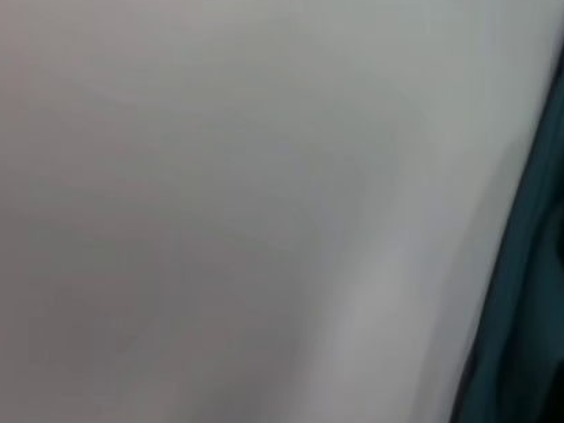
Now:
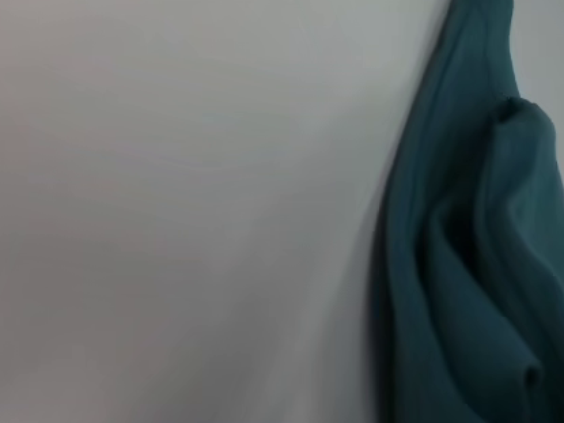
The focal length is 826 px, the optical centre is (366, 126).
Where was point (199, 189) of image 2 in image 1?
[414, 183]
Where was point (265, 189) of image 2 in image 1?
[449, 187]
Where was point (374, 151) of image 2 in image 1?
[513, 161]
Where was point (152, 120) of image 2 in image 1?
[392, 126]
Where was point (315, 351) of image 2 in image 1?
[473, 323]
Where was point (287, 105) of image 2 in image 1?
[464, 119]
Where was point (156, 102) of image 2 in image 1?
[395, 113]
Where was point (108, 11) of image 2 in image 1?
[373, 42]
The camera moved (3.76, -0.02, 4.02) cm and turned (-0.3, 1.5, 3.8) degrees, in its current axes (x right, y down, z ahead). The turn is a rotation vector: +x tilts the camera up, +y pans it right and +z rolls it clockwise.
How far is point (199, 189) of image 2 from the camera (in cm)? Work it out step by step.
Match in image 1: (414, 183)
Lens distortion: small
Without the rotation = (414, 183) rotated by (0.3, -1.5, -3.8) degrees = (396, 176)
Disparity in x = 396 - 199 = 197 px
Pixels from centre = 396 - 366 = 30 px
Depth = (focal length · move right - pixels from centre · move ahead) / disparity = (826 · 3.76 - 30 · 4.02) / 197 = (3105.76 - 120.6) / 197 = 2985.16 / 197 = 15.2 cm
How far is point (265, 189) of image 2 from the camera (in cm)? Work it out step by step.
Match in image 1: (449, 187)
Lens distortion: small
Without the rotation = (449, 187) rotated by (0.3, -1.5, -3.8) degrees = (431, 178)
Disparity in x = 431 - 265 = 166 px
Pixels from centre = 431 - 366 = 65 px
Depth = (focal length · move right - pixels from centre · move ahead) / disparity = (826 · 3.76 - 65 · 4.02) / 166 = (3105.76 - 261.3) / 166 = 2844.46 / 166 = 17.1 cm
